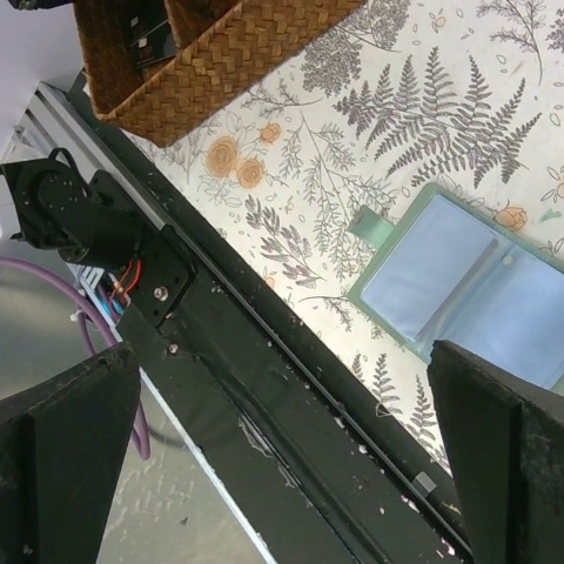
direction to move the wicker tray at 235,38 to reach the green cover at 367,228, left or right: right
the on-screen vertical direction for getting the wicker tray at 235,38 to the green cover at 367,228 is down
